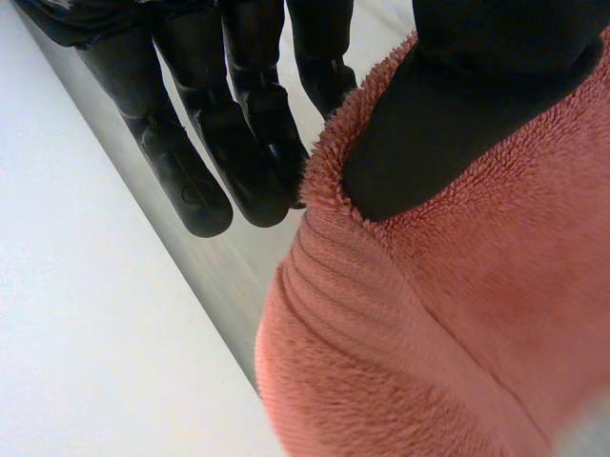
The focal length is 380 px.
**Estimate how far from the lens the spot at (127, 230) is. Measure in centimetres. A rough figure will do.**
66

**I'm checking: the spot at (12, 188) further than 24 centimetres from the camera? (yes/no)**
yes

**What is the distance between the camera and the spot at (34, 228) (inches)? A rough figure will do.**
23

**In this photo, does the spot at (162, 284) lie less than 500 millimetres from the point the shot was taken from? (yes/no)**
no

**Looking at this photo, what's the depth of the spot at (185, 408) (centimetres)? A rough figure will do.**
56

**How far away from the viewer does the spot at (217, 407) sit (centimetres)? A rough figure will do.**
58

